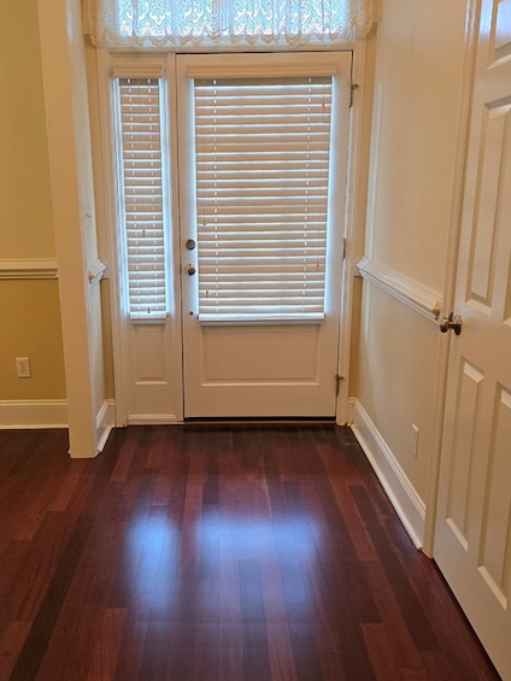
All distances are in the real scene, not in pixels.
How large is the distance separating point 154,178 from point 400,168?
1356 millimetres

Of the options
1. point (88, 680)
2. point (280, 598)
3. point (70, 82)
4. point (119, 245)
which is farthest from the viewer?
point (119, 245)

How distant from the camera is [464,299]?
2.09 metres

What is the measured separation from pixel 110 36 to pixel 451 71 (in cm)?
182

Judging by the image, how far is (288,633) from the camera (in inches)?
76.8

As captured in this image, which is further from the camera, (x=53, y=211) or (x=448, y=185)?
(x=53, y=211)

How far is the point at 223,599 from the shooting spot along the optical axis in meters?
2.11

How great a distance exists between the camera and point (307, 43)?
3335 mm

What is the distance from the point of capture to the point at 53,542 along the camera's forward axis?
2.44m

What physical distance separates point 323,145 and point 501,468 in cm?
223

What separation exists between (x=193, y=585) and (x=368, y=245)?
2079 mm

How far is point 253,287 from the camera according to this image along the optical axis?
3615 millimetres

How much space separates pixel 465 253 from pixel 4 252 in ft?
8.23

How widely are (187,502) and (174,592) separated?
0.69 metres

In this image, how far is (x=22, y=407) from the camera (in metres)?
3.63

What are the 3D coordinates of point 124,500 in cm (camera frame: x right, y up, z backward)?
(-61, -75, -280)

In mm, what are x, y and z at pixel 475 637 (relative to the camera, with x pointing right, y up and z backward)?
(695, -941, -1957)

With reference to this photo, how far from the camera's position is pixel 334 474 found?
3.12 metres

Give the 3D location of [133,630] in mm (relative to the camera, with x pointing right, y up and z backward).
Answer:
(-396, -942, -1934)

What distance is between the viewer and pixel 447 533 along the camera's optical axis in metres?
2.23

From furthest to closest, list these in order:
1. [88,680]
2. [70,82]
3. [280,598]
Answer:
[70,82] → [280,598] → [88,680]

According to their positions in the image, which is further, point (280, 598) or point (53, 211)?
point (53, 211)

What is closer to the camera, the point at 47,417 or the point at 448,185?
the point at 448,185
